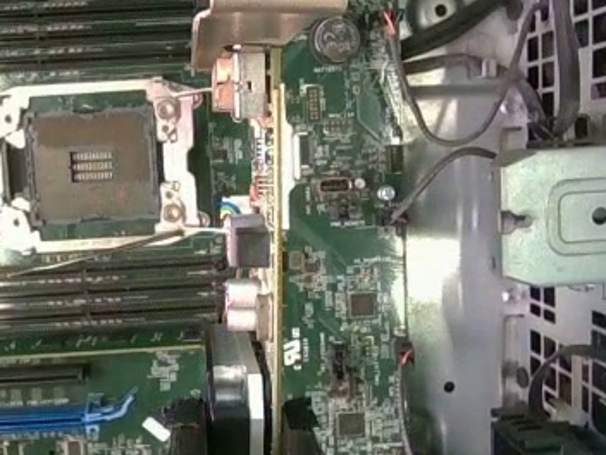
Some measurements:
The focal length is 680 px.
From the image, the width of the square cpu socket is estimated at 5.6 centimeters.
